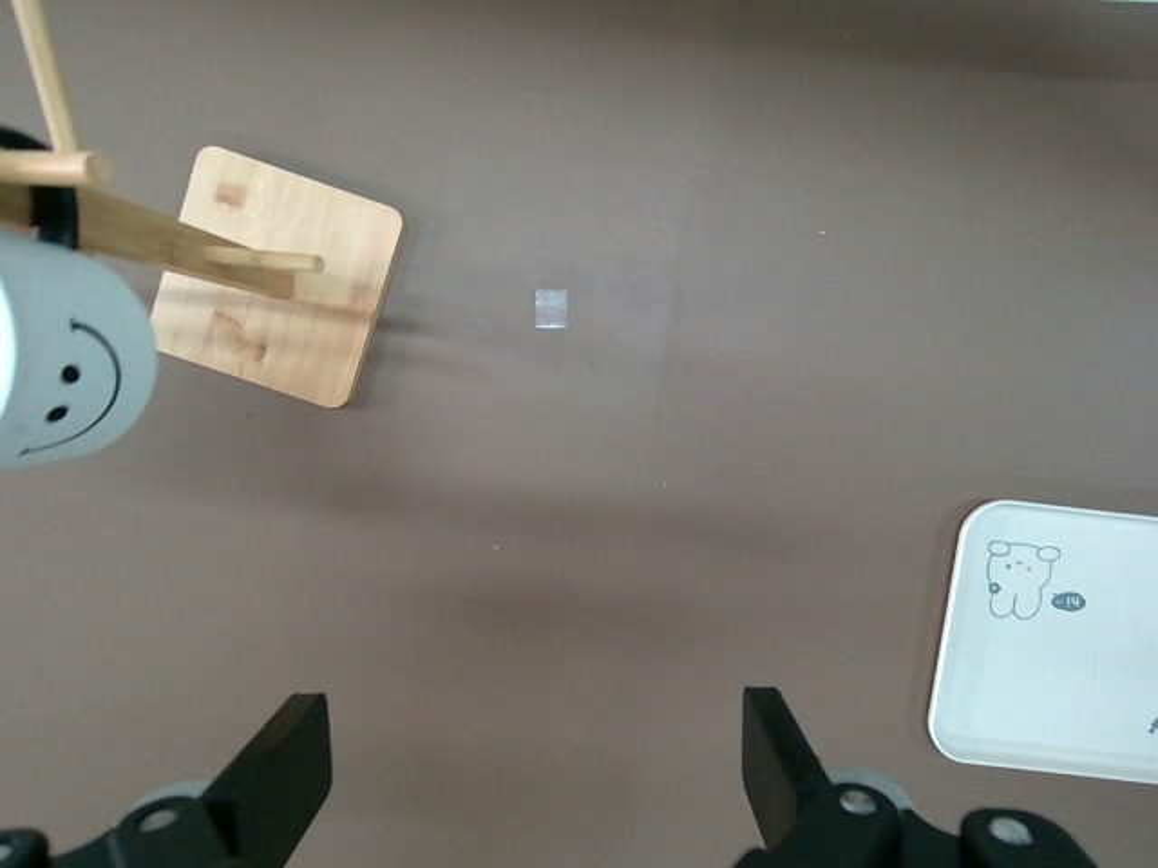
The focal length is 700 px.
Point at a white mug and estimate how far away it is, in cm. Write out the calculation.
Location: (78, 348)
Opposite edges: (78, 254), (78, 456)
Size in the image = 456 - 254 = 202 px
Real size ≈ 7.6 cm
Distance from the camera = focal length × real size / size in the image = 700 × 7.6 / 202 = 26.3 cm
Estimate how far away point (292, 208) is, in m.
0.523
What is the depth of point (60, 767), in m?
0.569
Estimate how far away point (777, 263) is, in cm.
53.8
